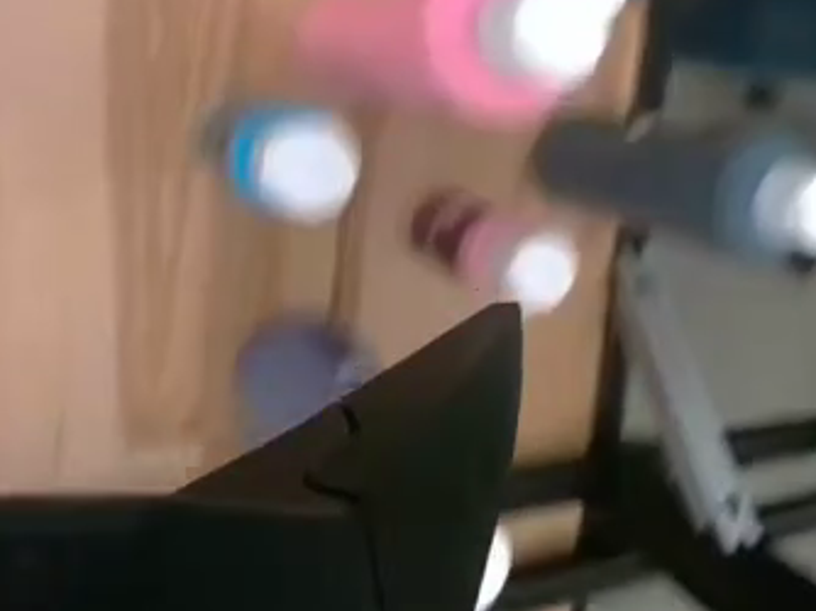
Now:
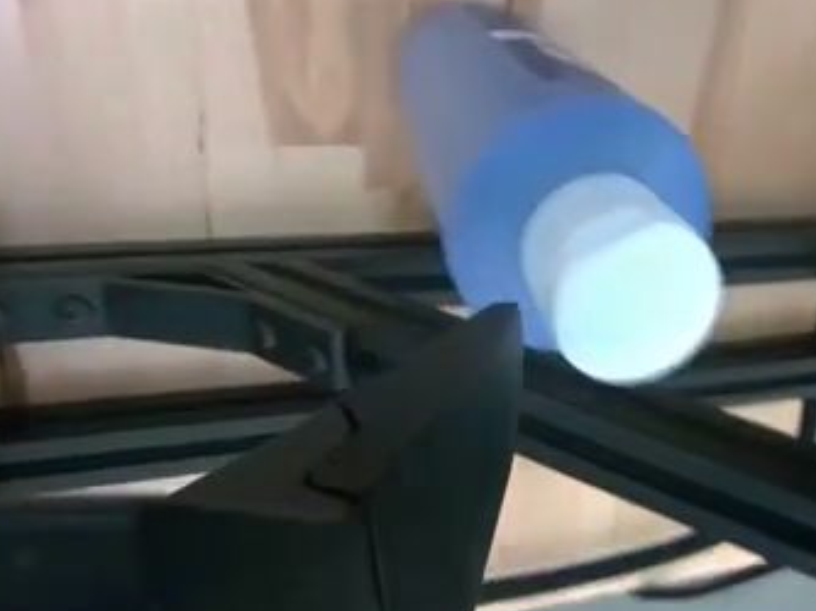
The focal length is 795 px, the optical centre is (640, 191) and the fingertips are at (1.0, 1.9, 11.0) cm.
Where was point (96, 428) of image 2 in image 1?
out of view
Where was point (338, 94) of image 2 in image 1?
[186, 394]
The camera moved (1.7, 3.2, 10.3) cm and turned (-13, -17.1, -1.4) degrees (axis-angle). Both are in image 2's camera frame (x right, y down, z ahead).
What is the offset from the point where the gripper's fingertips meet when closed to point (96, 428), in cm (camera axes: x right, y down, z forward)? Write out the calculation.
Same point in image 1: out of view, so can't triangulate
Estimated depth ≈ 24.3 cm
Right of the camera ≈ -16.9 cm
Down from the camera ≈ 7.4 cm
From the fingertips = (right, down, depth) − fingertips = (-16.9, 7.4, 24.3) − (1.0, 1.9, 11.0) = (-17.9, 5.5, 13.3) cm
Between the fingers? no
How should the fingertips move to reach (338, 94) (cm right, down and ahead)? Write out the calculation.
Same point in image 1: (186, 394)
Lens distortion: small
With the camera's turn undone = (186, 394) rotated by (13, 17.1, 1.4) degrees = (468, 190)
Disparity in x = 468 − 338 = 130 px
Pixels from centre = 468 − 640 = -172 px
Depth = (focal length × move right − pixels from centre × move ahead) / disparity = (795 × 1.7 − (-172) × 10.3) / 130 = (1351.5 − (-1771.6)) / 130 = 3123.1 / 130 = 24.0 cm
Right of the camera = (x − centre x) × depth / focal length = (338 − 640) × 24.0 / 795 = -9.1 cm
Down from the camera = (y − centre y) × depth / focal length = (94 − 191) × 24.0 / 795 = -2.9 cm
From the fingertips = (right, down, depth) − fingertips = (-9.1, -2.9, 24.0) − (1.0, 1.9, 11.0) = (-10.1, -4.8, 13.0) cm
Between the fingers? no
